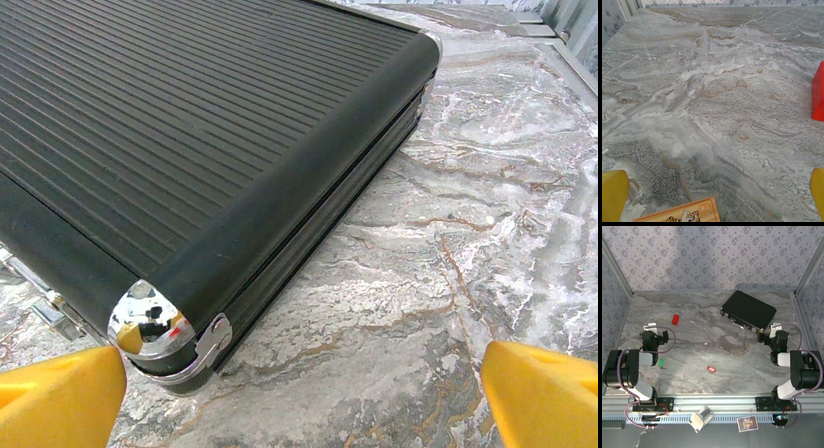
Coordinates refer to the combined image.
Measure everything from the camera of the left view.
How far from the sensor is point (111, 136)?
134 millimetres

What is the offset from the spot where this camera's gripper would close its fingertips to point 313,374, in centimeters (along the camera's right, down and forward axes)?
(0.4, 2.5, 5.4)

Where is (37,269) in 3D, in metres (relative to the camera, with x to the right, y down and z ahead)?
(-0.077, 0.013, 0.106)

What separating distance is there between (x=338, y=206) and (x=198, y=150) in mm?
66

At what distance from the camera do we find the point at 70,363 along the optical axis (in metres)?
0.08

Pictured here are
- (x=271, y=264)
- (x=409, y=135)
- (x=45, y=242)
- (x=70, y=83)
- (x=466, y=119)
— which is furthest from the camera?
(x=466, y=119)

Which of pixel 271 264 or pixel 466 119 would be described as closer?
pixel 271 264

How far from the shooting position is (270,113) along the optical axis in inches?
5.68

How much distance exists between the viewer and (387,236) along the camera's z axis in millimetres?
190

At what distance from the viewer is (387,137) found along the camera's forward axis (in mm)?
175

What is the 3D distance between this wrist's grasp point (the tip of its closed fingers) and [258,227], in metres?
0.04

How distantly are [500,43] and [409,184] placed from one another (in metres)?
0.21

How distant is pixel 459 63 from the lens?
0.978 feet

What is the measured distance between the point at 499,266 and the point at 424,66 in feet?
0.34

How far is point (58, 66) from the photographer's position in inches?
6.38

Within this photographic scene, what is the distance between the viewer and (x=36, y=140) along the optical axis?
0.432ft

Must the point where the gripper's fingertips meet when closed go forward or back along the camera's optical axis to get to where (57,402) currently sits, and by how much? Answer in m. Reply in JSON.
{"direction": "back", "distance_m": 0.023}

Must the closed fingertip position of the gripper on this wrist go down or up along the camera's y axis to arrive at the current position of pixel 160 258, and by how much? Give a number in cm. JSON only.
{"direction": "up", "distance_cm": 2.6}

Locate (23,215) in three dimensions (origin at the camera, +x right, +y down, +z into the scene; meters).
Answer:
(-0.085, -0.003, 0.111)

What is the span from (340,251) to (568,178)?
0.495ft

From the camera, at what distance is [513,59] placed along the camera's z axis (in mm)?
304

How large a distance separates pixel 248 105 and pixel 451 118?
166 millimetres

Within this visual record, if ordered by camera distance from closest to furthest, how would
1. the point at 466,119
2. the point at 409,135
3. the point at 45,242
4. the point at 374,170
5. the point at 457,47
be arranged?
the point at 45,242 < the point at 374,170 < the point at 409,135 < the point at 466,119 < the point at 457,47

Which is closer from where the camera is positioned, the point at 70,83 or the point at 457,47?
the point at 70,83

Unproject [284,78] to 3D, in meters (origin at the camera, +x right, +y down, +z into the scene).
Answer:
(-0.007, -0.064, 0.160)

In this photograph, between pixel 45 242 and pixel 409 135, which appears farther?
pixel 409 135

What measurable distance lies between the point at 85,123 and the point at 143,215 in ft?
0.19
